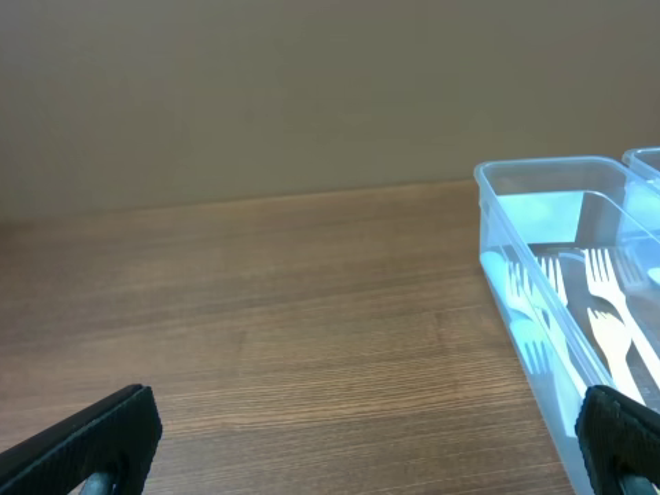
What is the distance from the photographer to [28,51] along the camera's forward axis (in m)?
0.540

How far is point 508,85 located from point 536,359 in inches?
15.29

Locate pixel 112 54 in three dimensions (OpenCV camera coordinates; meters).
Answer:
(-0.251, -0.224, 0.541)

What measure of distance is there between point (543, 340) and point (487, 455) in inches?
3.98

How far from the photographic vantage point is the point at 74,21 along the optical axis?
52.3 cm

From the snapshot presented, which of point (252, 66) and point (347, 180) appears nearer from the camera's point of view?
point (252, 66)

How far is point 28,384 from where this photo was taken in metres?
0.370

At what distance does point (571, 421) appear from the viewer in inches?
9.97

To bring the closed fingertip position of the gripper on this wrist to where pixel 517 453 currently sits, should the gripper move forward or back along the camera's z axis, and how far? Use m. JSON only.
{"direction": "forward", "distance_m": 0.168}

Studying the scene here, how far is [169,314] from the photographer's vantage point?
428 mm

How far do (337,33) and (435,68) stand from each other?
0.127m

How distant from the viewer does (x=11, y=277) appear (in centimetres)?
52.1

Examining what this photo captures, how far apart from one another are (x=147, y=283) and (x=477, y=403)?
34.6cm

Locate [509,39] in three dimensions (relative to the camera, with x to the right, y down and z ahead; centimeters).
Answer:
(22.0, -25.6, 52.7)

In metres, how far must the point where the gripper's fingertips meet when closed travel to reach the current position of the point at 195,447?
0.244

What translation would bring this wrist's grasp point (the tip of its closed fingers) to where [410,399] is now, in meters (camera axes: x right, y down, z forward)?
(0.048, 0.072, 0.213)

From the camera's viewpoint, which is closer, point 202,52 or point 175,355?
point 175,355

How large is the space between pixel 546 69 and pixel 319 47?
28.9 centimetres

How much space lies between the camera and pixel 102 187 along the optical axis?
63.2cm

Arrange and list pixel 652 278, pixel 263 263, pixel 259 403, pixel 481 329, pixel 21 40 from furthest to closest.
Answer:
pixel 21 40 > pixel 263 263 > pixel 652 278 > pixel 481 329 > pixel 259 403

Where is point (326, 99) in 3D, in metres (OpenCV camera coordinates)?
(-0.003, -0.187, 0.569)

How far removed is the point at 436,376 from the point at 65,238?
1.634ft

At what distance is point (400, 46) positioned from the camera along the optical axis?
1.752 feet

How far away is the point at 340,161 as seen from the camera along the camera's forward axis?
0.614m

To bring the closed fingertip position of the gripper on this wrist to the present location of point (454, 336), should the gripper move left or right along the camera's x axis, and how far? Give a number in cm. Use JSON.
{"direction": "right", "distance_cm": 9.4}

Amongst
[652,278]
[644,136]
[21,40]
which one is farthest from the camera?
[644,136]

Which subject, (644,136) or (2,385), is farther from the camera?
(644,136)
